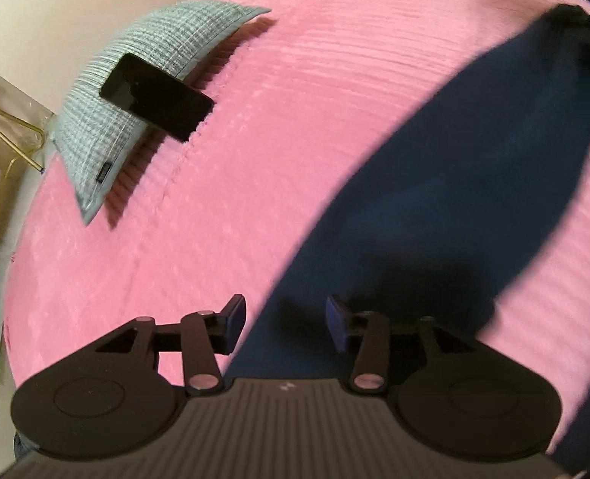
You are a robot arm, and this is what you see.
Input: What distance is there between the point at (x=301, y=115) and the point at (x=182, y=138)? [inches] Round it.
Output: 7 in
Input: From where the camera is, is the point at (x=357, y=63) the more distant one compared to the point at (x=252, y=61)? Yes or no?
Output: No
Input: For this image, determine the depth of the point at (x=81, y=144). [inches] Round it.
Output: 13 in
